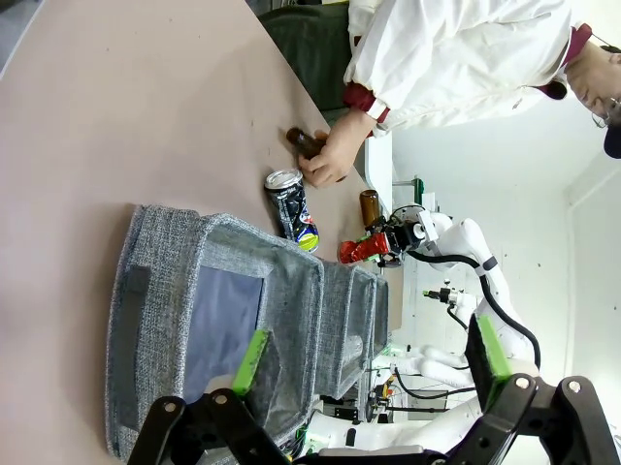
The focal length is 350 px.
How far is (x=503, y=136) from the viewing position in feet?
8.65

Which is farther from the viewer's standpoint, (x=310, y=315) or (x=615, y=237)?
(x=615, y=237)

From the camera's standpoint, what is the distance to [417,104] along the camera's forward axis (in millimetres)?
678

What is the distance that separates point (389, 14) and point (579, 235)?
3.64 metres

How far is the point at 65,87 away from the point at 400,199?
94.67 inches

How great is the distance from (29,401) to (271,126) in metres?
0.46

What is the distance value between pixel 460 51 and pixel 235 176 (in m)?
0.51

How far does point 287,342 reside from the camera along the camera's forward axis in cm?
47.7

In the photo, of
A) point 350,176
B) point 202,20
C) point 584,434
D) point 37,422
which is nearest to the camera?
point 584,434

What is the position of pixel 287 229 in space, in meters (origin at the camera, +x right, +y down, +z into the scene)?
(-0.034, -0.013, 0.518)

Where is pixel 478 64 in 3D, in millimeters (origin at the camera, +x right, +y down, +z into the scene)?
(336, -346, 588)

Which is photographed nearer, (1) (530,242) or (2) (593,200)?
(2) (593,200)

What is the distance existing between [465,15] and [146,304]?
2.061 ft

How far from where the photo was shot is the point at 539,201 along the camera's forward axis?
10.740ft

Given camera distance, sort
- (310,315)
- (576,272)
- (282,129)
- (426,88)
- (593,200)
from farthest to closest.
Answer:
(576,272), (593,200), (426,88), (282,129), (310,315)

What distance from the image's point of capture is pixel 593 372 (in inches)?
95.71

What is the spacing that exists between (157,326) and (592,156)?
3561 mm

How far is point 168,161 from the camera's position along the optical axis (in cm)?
31.4

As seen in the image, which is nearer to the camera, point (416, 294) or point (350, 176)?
point (350, 176)

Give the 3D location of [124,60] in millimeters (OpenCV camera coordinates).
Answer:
(-162, -154, 249)

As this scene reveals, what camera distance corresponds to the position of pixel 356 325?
787 millimetres

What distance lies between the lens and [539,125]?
2346 millimetres

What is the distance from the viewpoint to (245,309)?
43.9 centimetres
